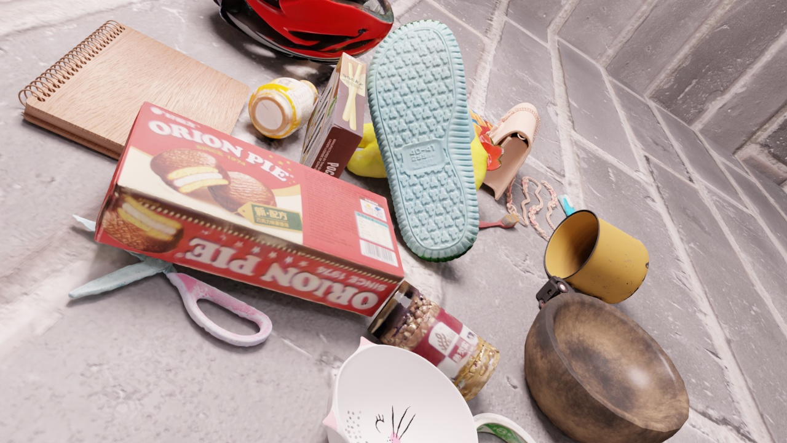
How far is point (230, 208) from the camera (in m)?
0.45
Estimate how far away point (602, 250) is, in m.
0.70
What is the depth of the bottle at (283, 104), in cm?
67.1
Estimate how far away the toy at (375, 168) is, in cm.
72.8
